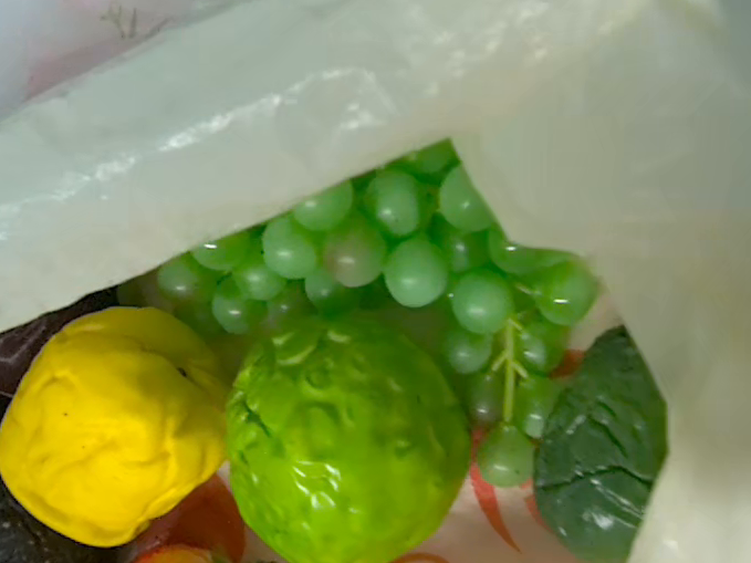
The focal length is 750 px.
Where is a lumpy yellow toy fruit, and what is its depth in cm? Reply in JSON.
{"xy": [113, 435], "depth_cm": 22.4}
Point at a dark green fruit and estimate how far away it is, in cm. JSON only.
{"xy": [606, 430], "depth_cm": 19.6}
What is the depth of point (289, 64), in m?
0.135
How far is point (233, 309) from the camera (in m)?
0.246
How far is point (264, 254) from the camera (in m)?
0.219
